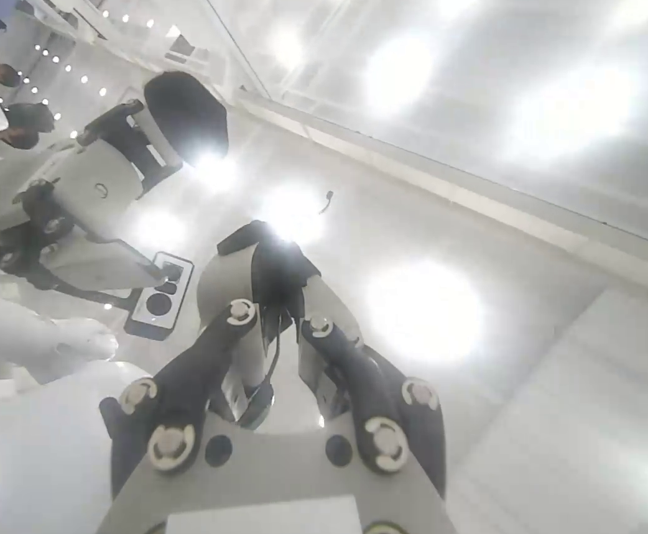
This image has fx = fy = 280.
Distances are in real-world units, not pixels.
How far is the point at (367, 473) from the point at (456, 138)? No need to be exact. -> 290 centimeters
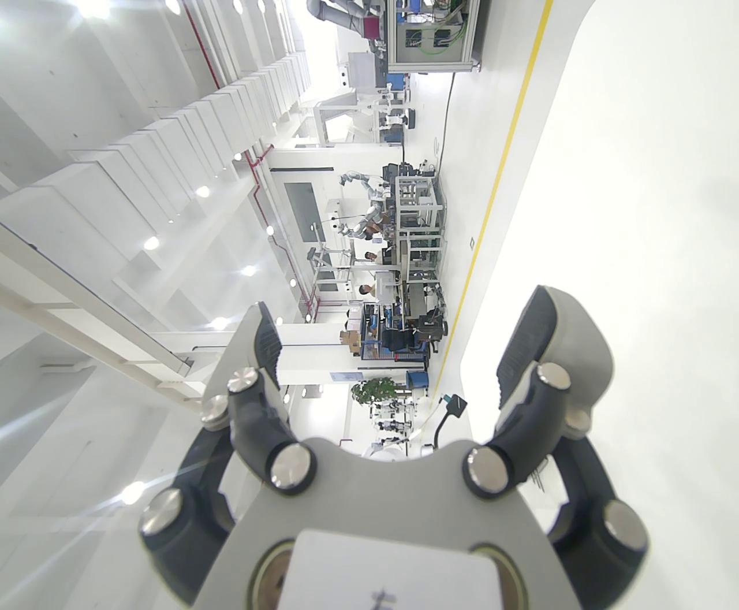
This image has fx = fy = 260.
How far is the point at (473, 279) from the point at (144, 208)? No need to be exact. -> 415 centimeters
